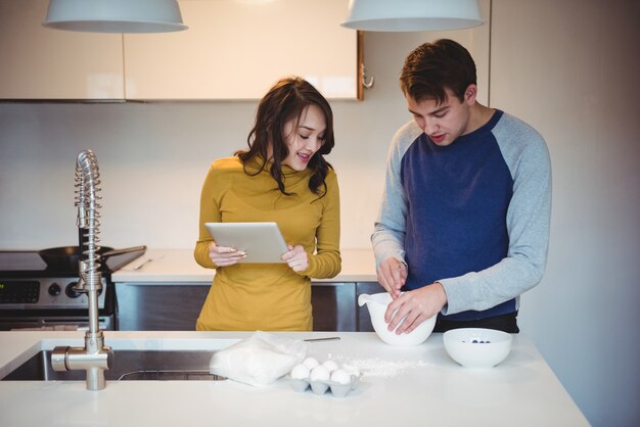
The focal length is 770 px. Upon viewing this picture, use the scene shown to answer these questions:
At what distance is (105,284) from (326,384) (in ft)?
5.55

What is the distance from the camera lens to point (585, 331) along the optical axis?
3266mm

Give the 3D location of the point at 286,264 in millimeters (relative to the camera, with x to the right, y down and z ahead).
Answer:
(-101, 153, 2326)

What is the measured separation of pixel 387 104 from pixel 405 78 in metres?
1.56

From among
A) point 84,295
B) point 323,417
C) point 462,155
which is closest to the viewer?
point 323,417

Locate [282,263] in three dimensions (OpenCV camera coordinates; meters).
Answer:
(-0.11, 0.15, 2.29)

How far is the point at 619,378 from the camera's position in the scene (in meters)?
3.28

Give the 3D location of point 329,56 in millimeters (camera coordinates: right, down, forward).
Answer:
(39, -636, 3113)

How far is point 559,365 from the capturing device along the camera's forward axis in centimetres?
329

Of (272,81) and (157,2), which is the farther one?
(272,81)

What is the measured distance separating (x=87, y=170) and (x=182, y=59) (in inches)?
60.7

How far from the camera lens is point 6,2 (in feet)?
10.4

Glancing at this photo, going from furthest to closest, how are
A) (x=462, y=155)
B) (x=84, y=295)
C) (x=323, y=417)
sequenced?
(x=84, y=295) > (x=462, y=155) > (x=323, y=417)

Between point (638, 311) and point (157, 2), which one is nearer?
point (157, 2)

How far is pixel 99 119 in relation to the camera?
3660mm

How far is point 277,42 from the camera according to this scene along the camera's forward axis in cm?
312

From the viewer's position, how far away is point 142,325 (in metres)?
3.13

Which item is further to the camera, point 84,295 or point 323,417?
point 84,295

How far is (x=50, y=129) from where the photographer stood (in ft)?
12.0

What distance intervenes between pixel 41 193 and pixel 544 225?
2588mm

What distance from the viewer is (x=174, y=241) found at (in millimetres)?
3707

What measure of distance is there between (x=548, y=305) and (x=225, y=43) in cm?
174

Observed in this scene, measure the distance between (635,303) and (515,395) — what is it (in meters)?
1.82
